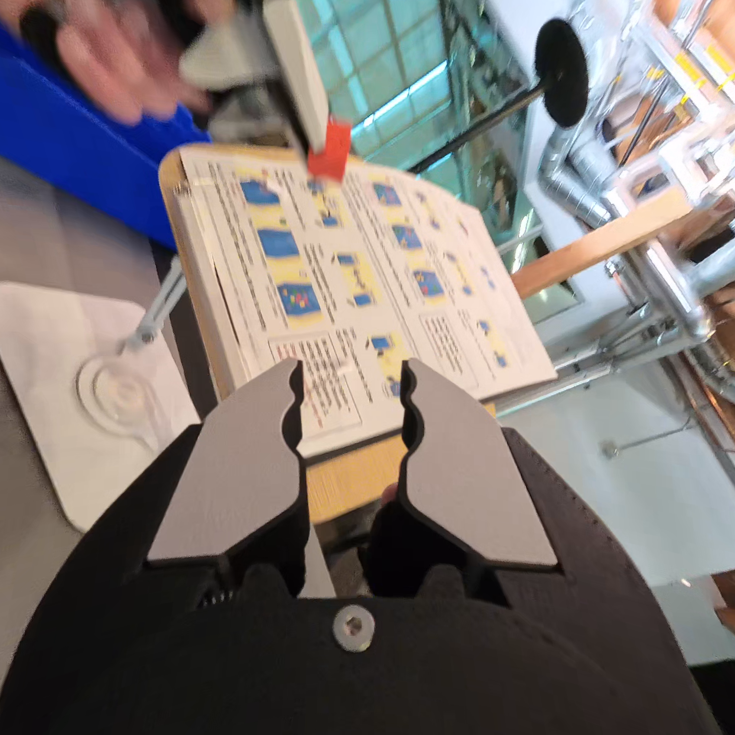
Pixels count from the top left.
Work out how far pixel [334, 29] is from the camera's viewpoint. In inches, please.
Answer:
Roughly 178.0 inches
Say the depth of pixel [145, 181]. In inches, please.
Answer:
Roughly 16.2 inches
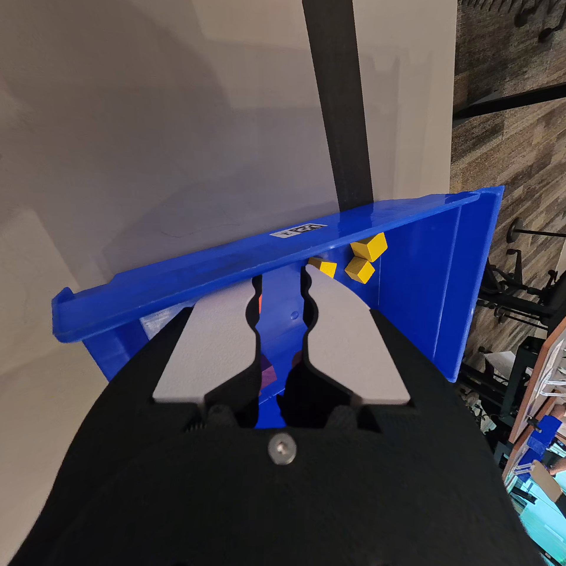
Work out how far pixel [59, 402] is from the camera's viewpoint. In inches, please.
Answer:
Roughly 6.6 inches
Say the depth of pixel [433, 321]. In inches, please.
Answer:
Roughly 10.3 inches
